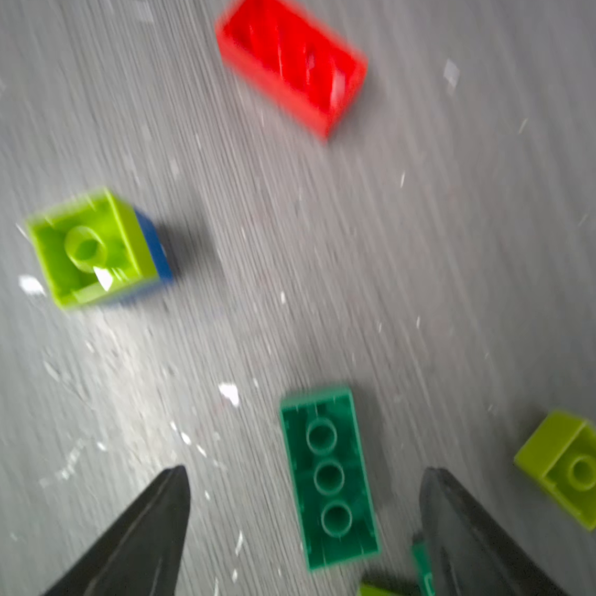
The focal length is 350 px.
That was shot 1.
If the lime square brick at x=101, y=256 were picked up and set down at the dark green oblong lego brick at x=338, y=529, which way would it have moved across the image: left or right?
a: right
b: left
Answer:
a: right
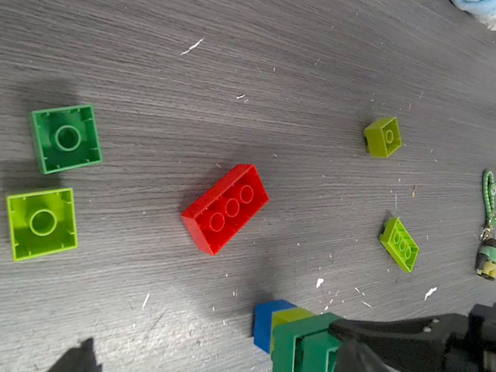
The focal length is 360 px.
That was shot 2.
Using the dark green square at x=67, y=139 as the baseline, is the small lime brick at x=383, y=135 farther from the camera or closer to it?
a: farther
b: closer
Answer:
a: farther
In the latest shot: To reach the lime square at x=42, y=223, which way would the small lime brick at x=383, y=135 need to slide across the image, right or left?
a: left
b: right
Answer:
a: left
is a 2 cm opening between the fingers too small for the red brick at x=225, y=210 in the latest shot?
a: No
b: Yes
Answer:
b: Yes
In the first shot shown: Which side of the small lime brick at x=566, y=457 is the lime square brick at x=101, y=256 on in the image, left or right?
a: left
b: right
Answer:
a: left
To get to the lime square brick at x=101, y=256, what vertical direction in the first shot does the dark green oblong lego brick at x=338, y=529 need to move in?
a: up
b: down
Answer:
a: up
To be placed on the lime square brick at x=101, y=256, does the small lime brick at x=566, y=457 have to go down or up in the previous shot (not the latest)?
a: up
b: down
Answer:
a: up
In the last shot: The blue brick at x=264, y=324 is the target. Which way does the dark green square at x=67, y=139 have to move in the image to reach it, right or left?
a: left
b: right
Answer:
b: right
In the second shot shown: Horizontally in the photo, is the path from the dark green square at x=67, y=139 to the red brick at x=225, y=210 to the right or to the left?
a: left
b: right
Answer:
b: right
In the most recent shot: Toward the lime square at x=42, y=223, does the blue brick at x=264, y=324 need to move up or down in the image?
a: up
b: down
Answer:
a: up
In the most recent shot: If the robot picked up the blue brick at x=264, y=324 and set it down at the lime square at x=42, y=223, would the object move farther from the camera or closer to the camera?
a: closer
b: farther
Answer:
a: closer
